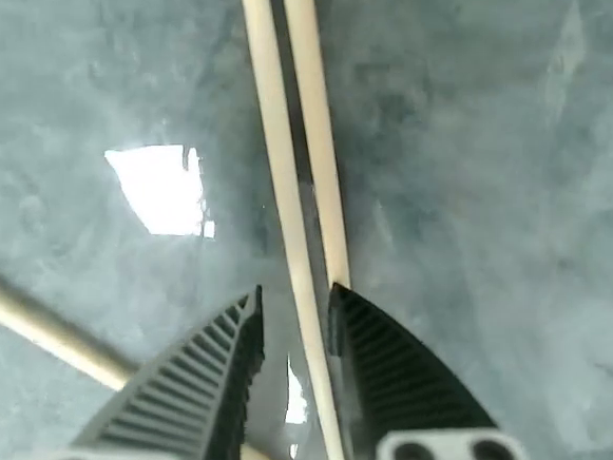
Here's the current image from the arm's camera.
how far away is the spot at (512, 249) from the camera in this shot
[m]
around 0.129 metres
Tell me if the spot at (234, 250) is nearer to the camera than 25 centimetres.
yes
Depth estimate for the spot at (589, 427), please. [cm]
around 16.6 centimetres
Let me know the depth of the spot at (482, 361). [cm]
around 14.9 centimetres
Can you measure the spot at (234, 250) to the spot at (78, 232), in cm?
around 4.1 centimetres
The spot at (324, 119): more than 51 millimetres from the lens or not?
yes
